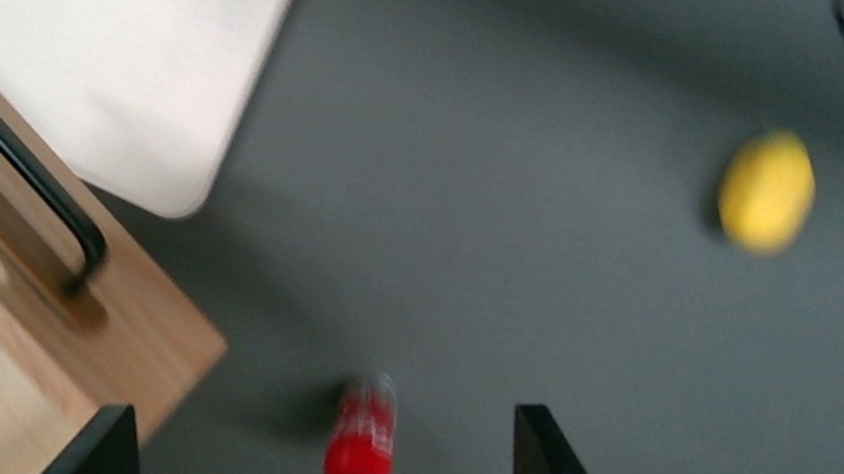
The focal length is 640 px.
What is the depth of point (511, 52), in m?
0.545
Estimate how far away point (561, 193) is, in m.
0.557
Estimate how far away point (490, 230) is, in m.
0.566
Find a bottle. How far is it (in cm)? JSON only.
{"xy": [360, 461], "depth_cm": 46.0}
